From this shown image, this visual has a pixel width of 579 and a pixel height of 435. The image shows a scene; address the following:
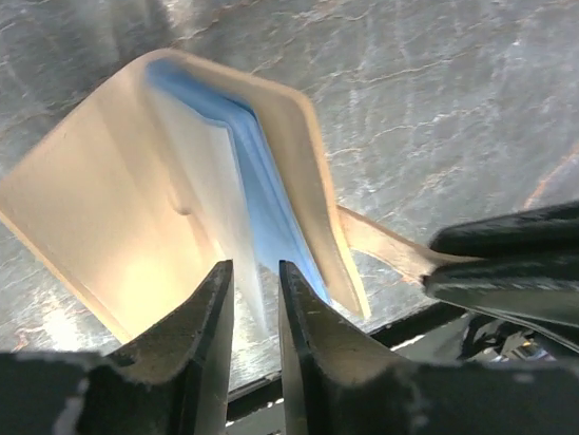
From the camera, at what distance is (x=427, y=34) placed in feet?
0.703

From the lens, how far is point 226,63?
177 mm

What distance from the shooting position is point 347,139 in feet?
0.746

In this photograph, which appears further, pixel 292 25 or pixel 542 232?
pixel 292 25

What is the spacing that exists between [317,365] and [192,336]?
0.090ft

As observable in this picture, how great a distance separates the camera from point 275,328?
28.8cm

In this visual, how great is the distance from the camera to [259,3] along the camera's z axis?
17.1 centimetres

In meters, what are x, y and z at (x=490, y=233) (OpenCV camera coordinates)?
(0.047, 0.004, 0.110)

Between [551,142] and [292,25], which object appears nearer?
[292,25]

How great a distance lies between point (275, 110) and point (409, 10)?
0.116 m

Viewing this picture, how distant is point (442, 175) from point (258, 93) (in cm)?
18.2

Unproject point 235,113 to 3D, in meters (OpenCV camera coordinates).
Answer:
(-0.015, -0.028, 0.123)

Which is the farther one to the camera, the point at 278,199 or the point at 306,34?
the point at 306,34

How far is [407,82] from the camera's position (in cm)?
22.5

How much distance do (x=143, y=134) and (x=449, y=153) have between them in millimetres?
176

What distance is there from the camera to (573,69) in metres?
0.278

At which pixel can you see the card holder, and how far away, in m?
[123,204], 0.179 m

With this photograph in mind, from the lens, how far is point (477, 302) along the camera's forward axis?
0.117 meters
